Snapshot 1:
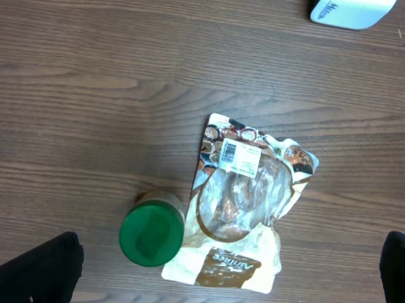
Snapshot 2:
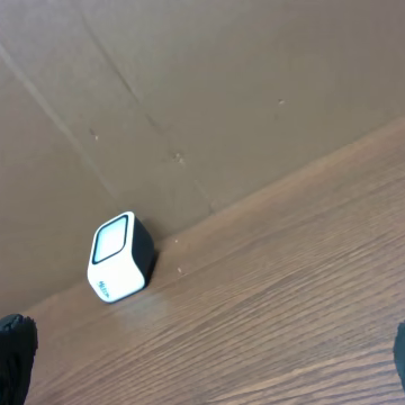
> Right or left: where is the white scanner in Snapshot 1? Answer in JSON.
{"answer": "right"}
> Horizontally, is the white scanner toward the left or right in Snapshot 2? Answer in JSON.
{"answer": "left"}
